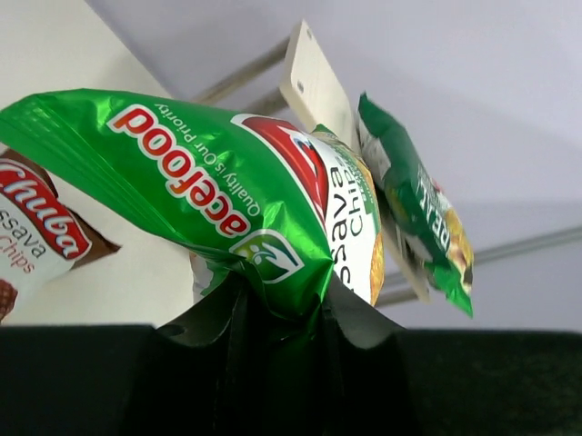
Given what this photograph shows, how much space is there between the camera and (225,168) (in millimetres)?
100

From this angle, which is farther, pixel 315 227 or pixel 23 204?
pixel 23 204

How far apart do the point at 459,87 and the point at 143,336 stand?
2.590ft

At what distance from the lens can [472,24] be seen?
0.607 m

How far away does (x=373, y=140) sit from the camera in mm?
493

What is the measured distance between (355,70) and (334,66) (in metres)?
0.041

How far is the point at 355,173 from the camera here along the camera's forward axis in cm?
15.2

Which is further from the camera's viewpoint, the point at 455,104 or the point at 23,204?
the point at 455,104

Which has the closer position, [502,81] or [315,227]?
[315,227]

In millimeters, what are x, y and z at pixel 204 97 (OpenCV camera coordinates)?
(-146, -204, 583)

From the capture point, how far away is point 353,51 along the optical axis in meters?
0.659

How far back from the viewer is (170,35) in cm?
67.2

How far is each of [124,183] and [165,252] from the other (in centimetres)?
53.8

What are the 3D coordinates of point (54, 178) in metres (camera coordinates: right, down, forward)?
(-0.327, -0.059, 0.481)

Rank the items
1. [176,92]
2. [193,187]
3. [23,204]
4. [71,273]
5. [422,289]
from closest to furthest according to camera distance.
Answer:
[193,187]
[23,204]
[71,273]
[422,289]
[176,92]

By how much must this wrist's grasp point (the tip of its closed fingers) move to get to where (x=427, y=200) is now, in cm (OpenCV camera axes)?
(18.0, -4.7, 31.5)

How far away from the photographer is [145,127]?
0.099m

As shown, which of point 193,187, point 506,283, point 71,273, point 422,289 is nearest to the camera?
point 193,187

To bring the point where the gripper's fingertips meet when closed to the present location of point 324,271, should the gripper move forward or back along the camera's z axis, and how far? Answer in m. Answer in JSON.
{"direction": "back", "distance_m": 0.046}

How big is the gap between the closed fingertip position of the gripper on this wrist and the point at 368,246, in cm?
3.5

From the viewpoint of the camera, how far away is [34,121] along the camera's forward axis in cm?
9.7

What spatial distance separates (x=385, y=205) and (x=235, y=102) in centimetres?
41.9

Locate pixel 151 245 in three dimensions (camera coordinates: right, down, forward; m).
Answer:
(-0.232, 0.040, 0.582)

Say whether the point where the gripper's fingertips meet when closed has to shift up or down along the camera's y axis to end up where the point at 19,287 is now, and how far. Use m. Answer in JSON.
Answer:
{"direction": "down", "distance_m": 0.045}

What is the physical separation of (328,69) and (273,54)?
8.7 cm

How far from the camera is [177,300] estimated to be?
594mm

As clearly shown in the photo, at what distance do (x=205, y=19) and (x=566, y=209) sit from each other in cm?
96.6
